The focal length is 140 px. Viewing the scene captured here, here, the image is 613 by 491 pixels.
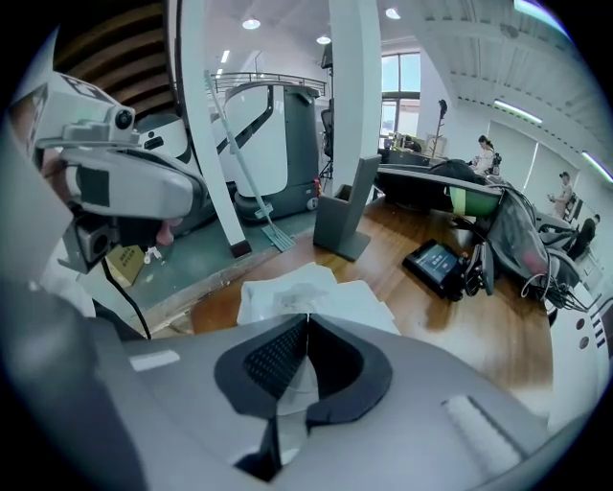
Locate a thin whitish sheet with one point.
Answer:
(292, 381)

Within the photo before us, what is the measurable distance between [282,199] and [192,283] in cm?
86.0

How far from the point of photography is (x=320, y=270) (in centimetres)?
17.3

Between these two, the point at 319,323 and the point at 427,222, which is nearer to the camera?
the point at 319,323

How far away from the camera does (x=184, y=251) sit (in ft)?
3.090

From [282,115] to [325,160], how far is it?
1.435 meters

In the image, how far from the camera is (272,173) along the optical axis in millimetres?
968

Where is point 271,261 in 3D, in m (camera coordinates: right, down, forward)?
(-0.065, 0.032, 0.248)

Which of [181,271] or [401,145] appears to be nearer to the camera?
[181,271]

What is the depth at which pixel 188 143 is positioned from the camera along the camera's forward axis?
0.872 m

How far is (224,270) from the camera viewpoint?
0.783 m

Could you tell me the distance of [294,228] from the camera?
1.108m

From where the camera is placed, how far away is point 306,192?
1184 mm

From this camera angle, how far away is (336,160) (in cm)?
95.1

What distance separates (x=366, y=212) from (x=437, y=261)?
8.60 inches

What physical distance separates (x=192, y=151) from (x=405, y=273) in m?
1.614

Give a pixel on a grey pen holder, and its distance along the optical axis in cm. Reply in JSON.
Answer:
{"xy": [343, 220], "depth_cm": 21.1}

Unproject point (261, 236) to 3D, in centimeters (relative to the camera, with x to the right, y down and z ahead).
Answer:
(-34.2, -5.0, 103.4)
